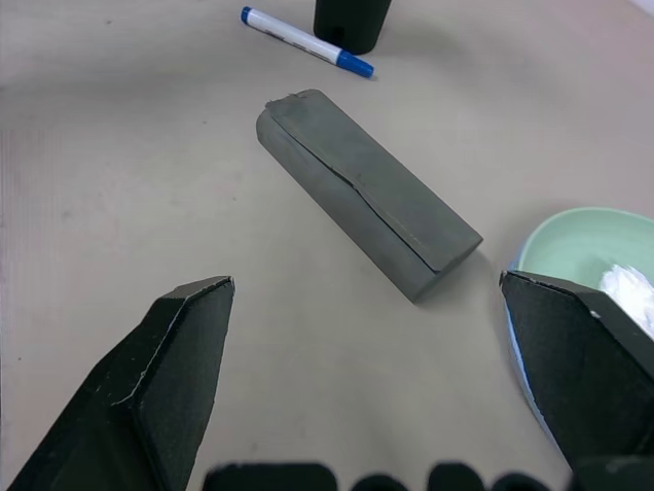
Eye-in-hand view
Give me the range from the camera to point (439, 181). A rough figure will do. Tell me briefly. Around 29 centimeters.
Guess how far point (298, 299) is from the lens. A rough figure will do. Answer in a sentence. The camera is 21 centimeters from point (298, 299).
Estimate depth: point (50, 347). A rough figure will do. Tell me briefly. Approximately 18 centimeters.
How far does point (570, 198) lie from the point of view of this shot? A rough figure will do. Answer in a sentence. The camera is 31 centimeters from point (570, 198).
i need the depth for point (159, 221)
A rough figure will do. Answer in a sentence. I'd estimate 22 centimeters.
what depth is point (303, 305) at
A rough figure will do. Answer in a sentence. The camera is 21 centimeters from point (303, 305).
